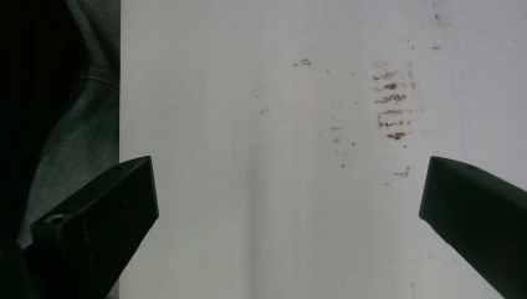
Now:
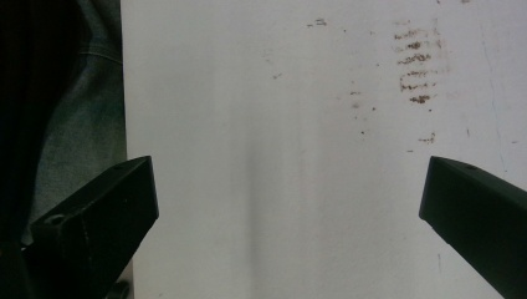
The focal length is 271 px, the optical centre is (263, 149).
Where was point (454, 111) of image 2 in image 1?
[427, 147]
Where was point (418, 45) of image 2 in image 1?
[394, 86]
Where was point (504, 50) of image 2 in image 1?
[471, 93]
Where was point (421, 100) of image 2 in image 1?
[397, 136]
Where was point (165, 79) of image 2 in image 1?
[160, 110]
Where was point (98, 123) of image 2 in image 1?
[93, 145]
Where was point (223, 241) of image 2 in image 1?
[208, 266]
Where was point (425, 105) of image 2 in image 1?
[401, 141]
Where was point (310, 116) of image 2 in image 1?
[294, 149]
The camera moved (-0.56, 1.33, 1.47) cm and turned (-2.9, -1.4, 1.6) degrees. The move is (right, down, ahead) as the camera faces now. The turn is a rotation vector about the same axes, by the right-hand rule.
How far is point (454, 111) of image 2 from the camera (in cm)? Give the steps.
Match in image 1: (427, 147)
Lens distortion: small
Corrected for the turn = (427, 147) rotated by (2.9, 1.4, -1.6) degrees = (436, 128)
Parallax in x = 436 - 454 = -18 px
Pixels from centre = 436 - 263 = 173 px
Depth = (focal length · move right - pixels from centre · move ahead) / parallax = (271 · (-0.56) - 173 · 1.47) / (-18) = (-151.76 - 254.31) / (-18) = -406.07 / (-18) = 22.6 cm
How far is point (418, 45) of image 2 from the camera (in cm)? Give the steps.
Match in image 1: (394, 86)
Lens distortion: small
Corrected for the turn = (394, 86) rotated by (2.9, 1.4, -1.6) degrees = (402, 67)
Parallax in y = 67 - 45 = 22 px
Pixels from centre = 67 - 149 = -82 px
Depth = (focal length · move down - pixels from centre · move ahead) / parallax = (271 · 1.33 - (-82) · 1.47) / 22 = (360.43 - (-120.54)) / 22 = 480.97 / 22 = 21.9 cm
